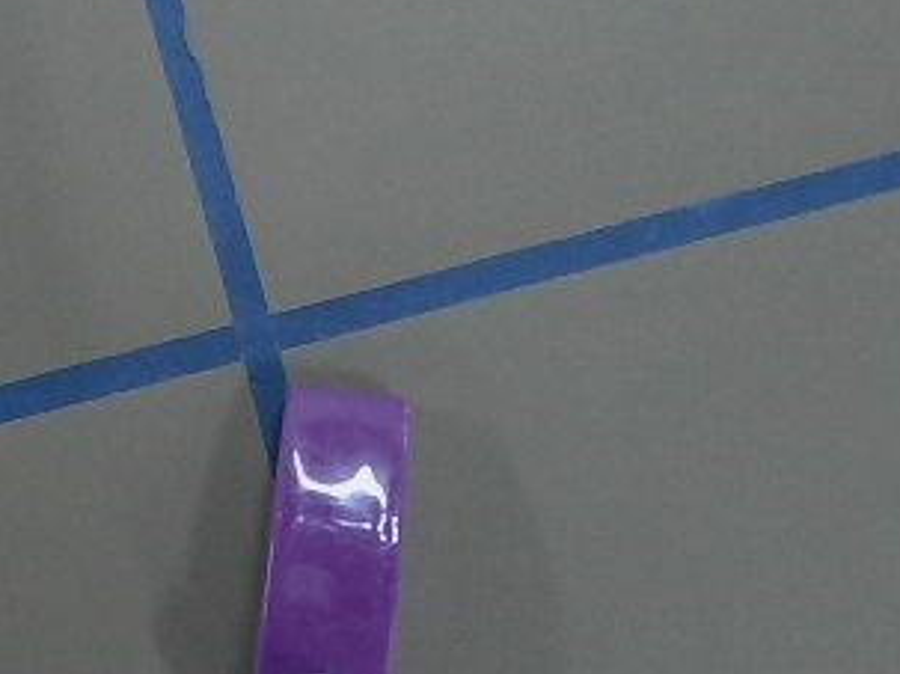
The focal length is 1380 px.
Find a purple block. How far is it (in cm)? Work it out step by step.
Pixel: (325, 642)
Edge pixels: (265, 598), (392, 608)
Span in the image = sqrt((392 - 265)^2 + (608 - 598)^2) = 127 px
Physical span ≈ 2.9 cm
Distance from the camera = focal length * physical span / span in the image = 1380 * 2.9 / 127 = 31.5 cm
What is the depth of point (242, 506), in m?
0.357
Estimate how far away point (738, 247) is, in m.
0.367
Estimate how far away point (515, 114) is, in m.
0.374
